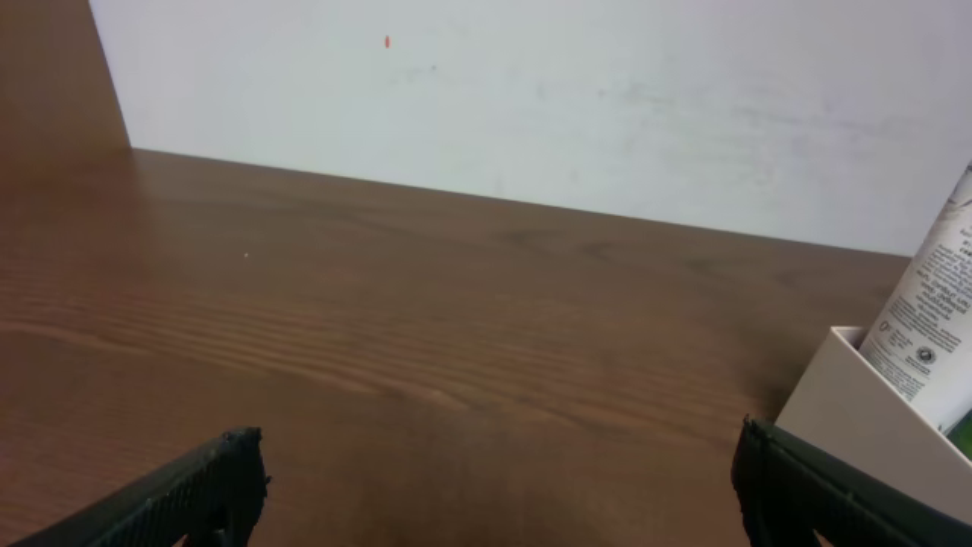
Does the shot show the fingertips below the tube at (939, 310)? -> Yes.
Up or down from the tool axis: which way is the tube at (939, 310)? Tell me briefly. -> Shift down.
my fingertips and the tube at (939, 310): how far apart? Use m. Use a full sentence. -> Right now, the tube at (939, 310) is 0.250 meters from the gripper tips.
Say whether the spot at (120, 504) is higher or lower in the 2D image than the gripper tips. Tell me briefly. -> In the 2D image, the spot at (120, 504) appears lower than the gripper tips.
